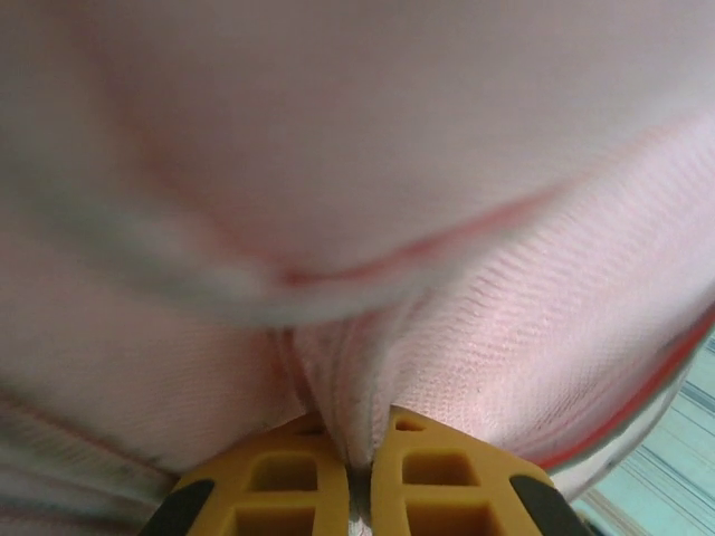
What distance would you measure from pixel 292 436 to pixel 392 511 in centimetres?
2.6

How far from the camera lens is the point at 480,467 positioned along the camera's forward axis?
0.216 feet

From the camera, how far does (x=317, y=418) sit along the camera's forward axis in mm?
84

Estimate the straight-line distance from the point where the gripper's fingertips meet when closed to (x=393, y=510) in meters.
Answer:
0.037

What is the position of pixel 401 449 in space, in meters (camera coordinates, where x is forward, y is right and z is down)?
(0.072, 0.008, 0.030)

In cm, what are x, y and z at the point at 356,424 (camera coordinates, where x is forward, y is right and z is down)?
(7.3, 0.1, 2.6)

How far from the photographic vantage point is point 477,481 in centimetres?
6.2

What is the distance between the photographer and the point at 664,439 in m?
0.619

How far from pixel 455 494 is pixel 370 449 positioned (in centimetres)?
1.6

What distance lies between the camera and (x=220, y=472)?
6.6 centimetres

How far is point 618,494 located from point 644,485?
0.042 metres

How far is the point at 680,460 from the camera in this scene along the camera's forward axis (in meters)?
0.605

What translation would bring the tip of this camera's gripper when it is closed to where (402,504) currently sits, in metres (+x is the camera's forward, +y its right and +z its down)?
(-0.036, 0.005, -0.003)

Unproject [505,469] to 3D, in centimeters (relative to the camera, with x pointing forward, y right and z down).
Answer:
(6.5, 2.3, 3.0)

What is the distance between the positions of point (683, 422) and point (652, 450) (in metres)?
0.060

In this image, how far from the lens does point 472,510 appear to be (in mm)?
59

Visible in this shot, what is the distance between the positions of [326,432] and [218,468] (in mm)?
20

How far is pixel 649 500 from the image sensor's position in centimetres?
63.0

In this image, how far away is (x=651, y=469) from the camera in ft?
2.060

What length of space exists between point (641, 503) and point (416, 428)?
0.761 meters
